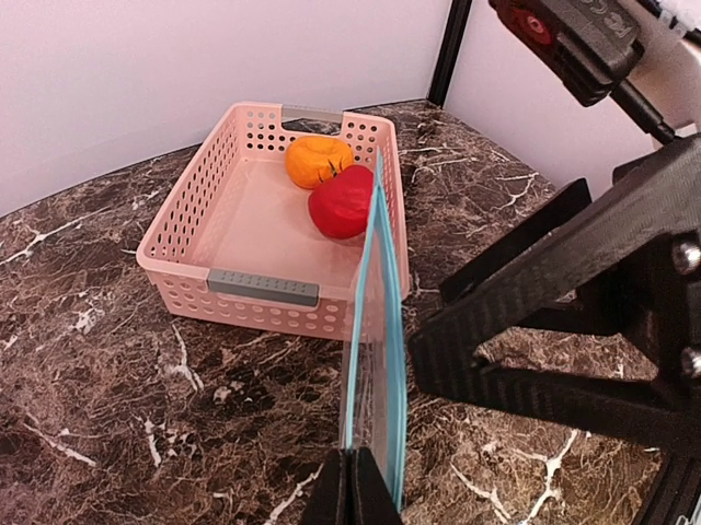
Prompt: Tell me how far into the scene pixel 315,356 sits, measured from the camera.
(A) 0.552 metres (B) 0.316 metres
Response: B

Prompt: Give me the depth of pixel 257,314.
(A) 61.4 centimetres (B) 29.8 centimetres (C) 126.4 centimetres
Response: B

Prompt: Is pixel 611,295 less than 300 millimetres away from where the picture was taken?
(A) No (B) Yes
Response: B

